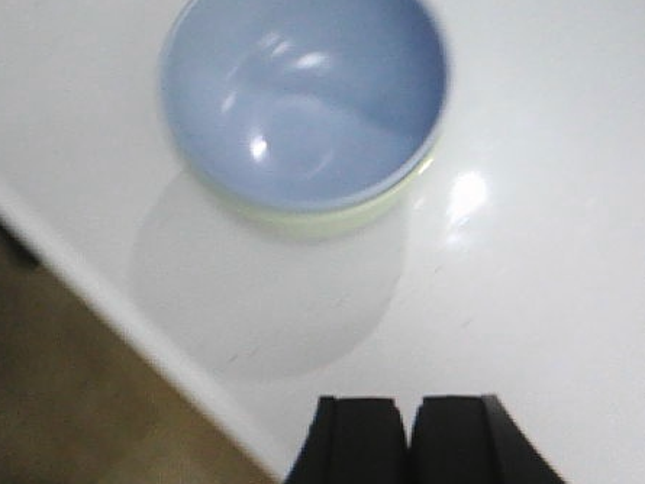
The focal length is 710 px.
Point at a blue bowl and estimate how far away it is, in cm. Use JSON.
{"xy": [305, 71], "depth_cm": 39.3}
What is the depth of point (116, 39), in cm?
43.3
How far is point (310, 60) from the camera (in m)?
0.391
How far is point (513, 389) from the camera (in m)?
0.353
